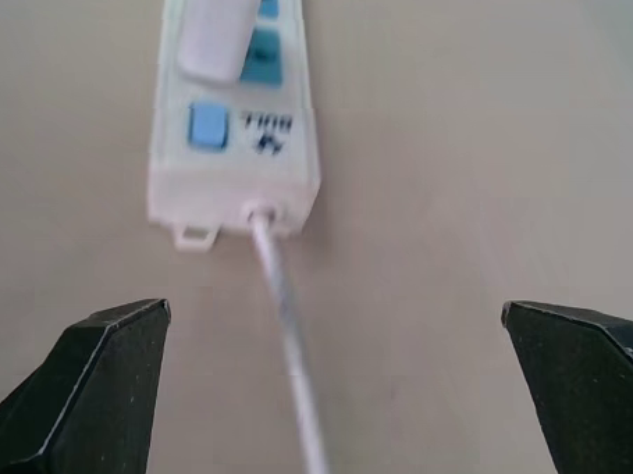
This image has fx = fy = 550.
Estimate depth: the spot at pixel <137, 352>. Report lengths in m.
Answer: roughly 0.084 m
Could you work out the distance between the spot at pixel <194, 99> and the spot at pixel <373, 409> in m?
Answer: roughly 0.122 m
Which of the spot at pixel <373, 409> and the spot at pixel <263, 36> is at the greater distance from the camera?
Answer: the spot at pixel <263, 36>
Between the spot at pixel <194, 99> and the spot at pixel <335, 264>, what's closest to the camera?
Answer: the spot at pixel <194, 99>
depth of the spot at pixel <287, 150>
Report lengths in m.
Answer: roughly 0.192 m
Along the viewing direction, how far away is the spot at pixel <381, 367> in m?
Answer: roughly 0.198 m
